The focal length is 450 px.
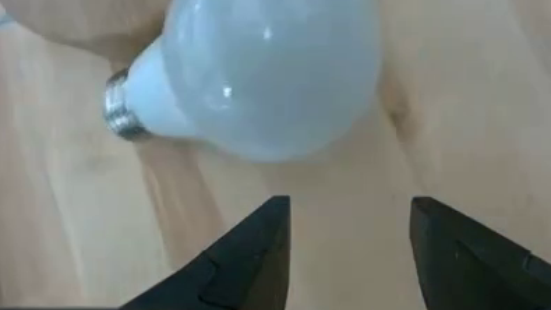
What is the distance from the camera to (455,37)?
0.439 ft

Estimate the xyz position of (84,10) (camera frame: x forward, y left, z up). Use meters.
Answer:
(0.164, 0.068, 0.052)

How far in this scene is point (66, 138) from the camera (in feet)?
0.67

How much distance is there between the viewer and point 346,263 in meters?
0.14

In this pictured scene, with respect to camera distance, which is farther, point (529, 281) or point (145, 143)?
point (145, 143)

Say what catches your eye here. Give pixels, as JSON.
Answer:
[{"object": "lightbulb", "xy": [267, 49]}]

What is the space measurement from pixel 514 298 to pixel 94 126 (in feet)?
0.58

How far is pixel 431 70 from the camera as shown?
137 millimetres

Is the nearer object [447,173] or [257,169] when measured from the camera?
[447,173]

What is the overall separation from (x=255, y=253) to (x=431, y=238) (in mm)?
36

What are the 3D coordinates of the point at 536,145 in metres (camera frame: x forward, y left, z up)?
(0.123, -0.075, 0.003)

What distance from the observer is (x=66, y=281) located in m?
0.20

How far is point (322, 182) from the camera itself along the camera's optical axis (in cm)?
15.0

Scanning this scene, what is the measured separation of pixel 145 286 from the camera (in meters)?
0.18

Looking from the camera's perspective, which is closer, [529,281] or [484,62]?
[529,281]

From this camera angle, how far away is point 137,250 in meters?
0.18

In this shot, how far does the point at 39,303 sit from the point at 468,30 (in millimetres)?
203

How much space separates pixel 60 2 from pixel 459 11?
0.14 m
